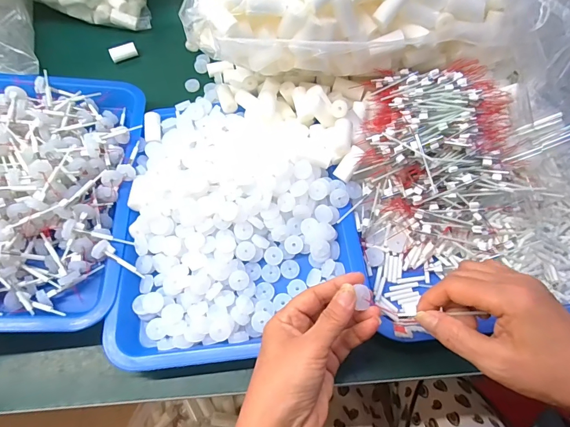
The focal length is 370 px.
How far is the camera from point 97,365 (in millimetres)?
373

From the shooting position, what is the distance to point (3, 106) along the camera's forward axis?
0.418 m

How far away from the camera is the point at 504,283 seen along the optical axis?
0.251m

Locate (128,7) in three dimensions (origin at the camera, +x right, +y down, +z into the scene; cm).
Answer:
(-25.9, -34.1, 60.7)

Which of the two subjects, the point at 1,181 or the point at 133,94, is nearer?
the point at 1,181

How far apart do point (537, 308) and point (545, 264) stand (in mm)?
172

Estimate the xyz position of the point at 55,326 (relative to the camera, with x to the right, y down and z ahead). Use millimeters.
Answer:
(-215, 106, 343)

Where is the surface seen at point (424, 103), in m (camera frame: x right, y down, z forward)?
(0.153, -0.121, 0.403)

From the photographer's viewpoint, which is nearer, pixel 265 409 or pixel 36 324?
pixel 265 409

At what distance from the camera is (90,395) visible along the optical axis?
0.362 m

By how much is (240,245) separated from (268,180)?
76 mm

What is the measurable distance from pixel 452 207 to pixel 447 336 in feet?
0.579

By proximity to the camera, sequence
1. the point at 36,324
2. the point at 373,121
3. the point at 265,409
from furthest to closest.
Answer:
the point at 373,121 > the point at 36,324 > the point at 265,409

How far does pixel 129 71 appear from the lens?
23.76 inches

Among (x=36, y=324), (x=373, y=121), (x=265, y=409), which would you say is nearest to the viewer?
(x=265, y=409)

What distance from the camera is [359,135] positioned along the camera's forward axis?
41.3 centimetres

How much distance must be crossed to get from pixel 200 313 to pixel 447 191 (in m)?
0.292

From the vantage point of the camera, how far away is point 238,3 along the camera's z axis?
14.30 inches

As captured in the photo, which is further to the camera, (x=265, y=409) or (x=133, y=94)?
(x=133, y=94)

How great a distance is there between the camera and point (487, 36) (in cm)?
42.5

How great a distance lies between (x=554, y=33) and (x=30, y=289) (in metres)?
0.605

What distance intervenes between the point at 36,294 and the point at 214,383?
199mm

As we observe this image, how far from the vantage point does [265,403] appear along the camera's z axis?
0.809ft
